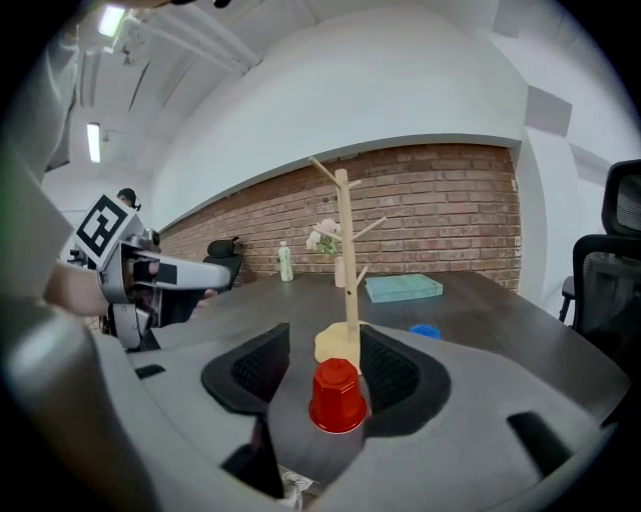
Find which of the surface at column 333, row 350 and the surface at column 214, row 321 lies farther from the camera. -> the surface at column 214, row 321
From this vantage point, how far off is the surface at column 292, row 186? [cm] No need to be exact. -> approximately 95 cm
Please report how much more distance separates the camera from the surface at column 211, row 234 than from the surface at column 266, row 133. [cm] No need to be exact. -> approximately 58 cm
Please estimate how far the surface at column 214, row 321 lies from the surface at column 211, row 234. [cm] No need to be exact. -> approximately 139 cm
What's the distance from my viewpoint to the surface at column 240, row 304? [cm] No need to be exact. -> approximately 52 cm
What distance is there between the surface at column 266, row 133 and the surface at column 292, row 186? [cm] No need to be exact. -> approximately 42 cm
